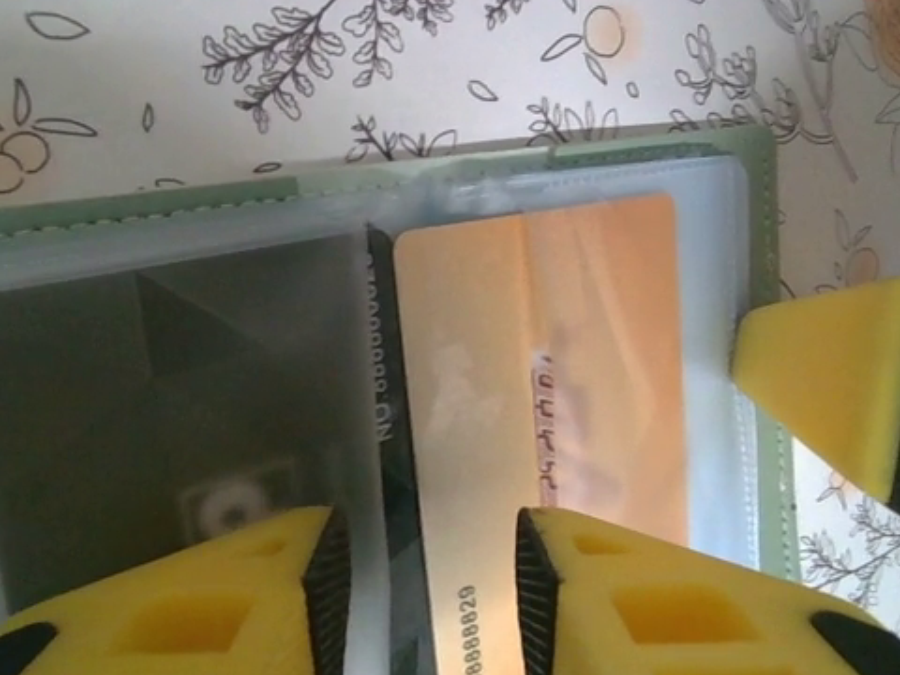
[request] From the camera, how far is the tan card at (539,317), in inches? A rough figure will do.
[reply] The tan card sits about 5 inches away.
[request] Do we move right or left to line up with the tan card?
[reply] Should be right.
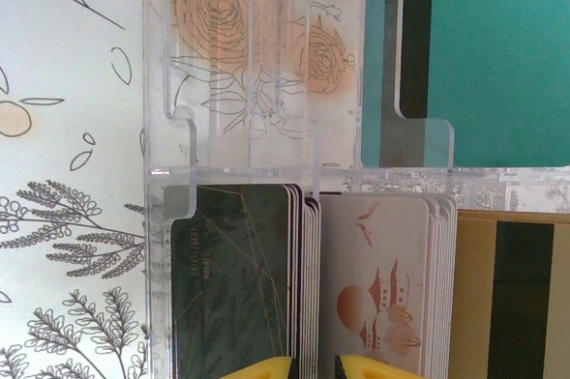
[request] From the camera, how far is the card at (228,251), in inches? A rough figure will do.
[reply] The card at (228,251) sits about 4 inches away.
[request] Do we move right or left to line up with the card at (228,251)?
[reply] Should be left.
